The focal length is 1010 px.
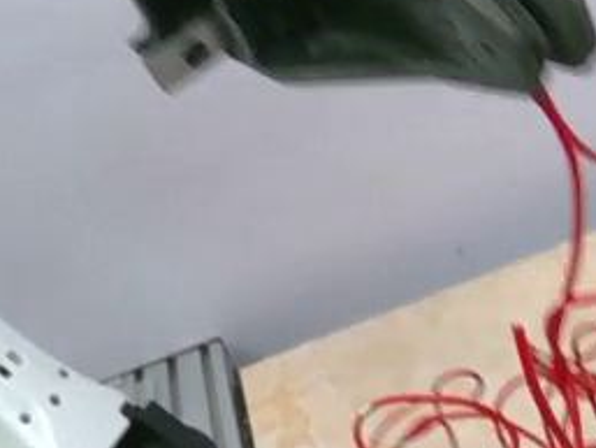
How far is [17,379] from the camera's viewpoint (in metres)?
0.486

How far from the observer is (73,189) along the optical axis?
0.768m

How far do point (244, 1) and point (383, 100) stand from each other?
57.0cm

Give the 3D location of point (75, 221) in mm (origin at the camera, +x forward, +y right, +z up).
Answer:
(779, -175, 1)

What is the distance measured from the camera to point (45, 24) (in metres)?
0.716

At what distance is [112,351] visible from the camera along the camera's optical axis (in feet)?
2.728

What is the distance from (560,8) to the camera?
0.533 feet

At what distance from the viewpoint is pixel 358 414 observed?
70.2 centimetres

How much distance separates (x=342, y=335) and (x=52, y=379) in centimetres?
33.5

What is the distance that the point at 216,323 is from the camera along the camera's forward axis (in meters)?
0.835

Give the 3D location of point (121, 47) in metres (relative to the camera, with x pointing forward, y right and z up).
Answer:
(0.732, -0.128, 0.125)

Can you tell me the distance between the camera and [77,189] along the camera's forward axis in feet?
2.521

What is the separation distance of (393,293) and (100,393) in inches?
15.13

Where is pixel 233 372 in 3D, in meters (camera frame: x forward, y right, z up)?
(0.811, -0.054, -0.121)

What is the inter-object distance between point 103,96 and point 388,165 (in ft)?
0.741

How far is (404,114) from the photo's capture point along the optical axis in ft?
2.577

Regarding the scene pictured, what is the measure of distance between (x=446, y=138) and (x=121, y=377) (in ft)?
1.079

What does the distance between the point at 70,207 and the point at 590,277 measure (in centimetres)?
39.1
